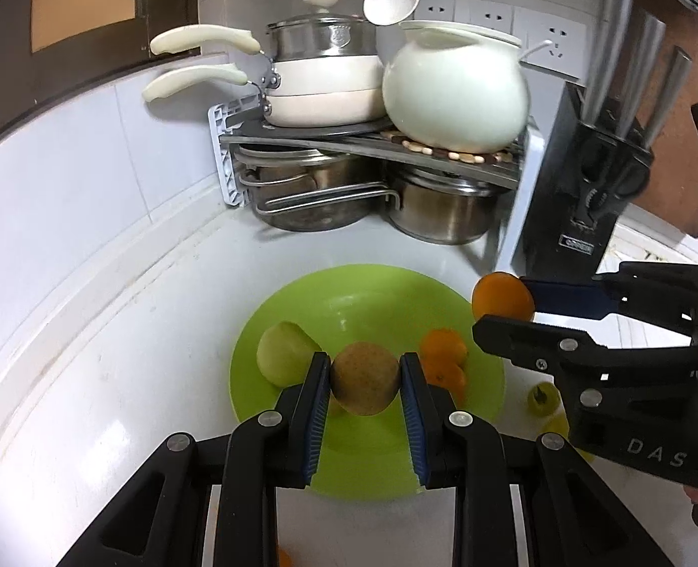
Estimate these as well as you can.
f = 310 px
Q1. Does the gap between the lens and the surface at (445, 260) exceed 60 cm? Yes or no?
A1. No

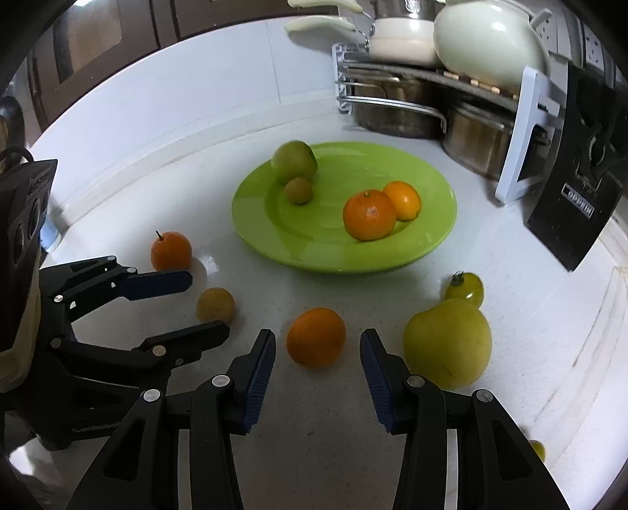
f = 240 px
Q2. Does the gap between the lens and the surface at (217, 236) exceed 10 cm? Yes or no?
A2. Yes

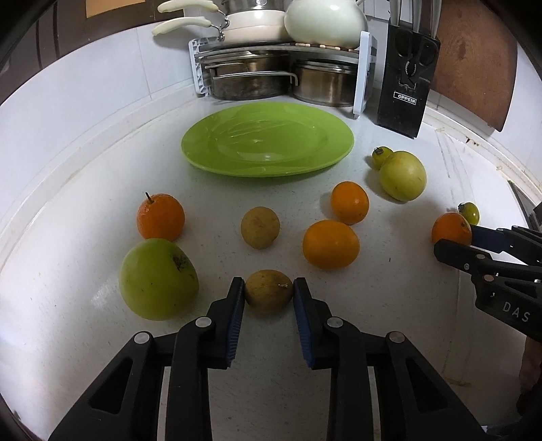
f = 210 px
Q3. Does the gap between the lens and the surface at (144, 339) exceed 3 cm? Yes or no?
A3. Yes

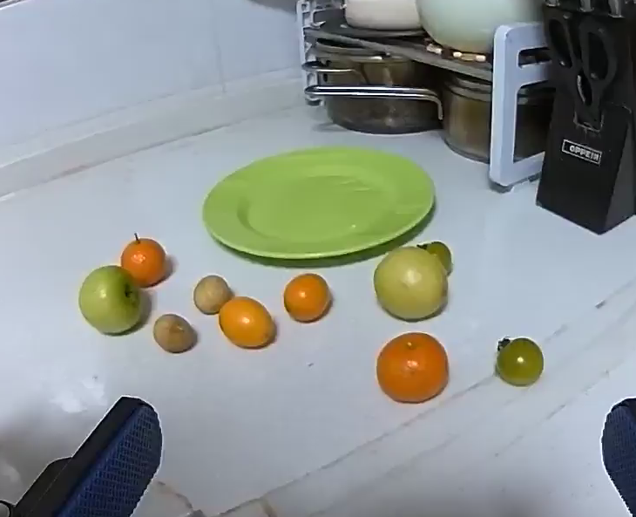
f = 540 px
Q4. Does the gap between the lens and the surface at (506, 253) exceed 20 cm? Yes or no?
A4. Yes

